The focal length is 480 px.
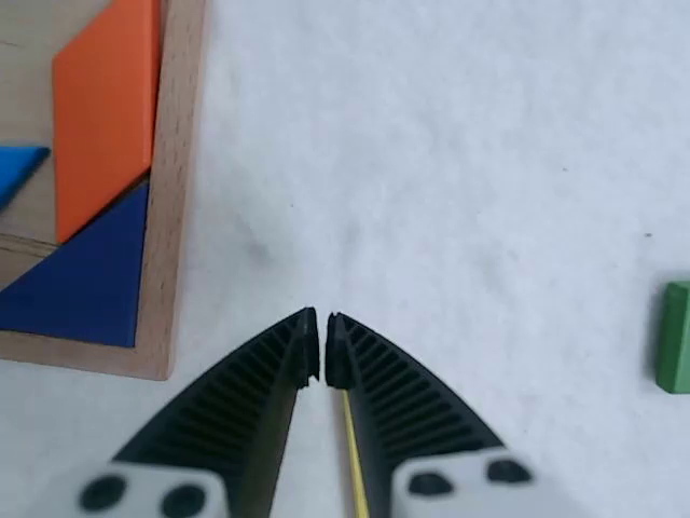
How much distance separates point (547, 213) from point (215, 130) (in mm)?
101

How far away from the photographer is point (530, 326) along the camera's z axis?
15.3 centimetres

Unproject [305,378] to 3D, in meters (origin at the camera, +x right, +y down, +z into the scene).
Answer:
(-0.013, 0.028, 0.116)

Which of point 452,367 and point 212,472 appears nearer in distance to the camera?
point 212,472

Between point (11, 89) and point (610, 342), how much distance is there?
193 millimetres

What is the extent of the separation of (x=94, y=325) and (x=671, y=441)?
18.7cm

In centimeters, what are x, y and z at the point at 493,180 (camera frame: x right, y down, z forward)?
(4.0, -2.3, 14.4)

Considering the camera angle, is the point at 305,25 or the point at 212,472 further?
the point at 305,25

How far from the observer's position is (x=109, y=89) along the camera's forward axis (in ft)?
0.42

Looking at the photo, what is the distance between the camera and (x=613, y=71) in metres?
0.14

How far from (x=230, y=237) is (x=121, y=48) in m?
0.06

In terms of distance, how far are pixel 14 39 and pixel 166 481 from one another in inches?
5.12

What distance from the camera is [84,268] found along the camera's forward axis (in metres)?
0.14

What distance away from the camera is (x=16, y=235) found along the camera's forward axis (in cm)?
14.4

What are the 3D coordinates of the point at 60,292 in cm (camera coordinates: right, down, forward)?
(-8.4, 1.0, 13.9)

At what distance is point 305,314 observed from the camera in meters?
0.12

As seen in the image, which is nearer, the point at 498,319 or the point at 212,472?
the point at 212,472

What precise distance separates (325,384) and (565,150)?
0.10m

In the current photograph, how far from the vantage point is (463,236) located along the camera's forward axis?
0.483ft

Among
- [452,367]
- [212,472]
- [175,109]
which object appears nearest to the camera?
[212,472]

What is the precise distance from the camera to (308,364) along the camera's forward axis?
0.12 meters

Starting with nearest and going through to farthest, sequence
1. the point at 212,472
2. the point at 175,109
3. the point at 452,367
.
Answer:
1. the point at 212,472
2. the point at 175,109
3. the point at 452,367

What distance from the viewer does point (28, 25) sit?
0.13 metres
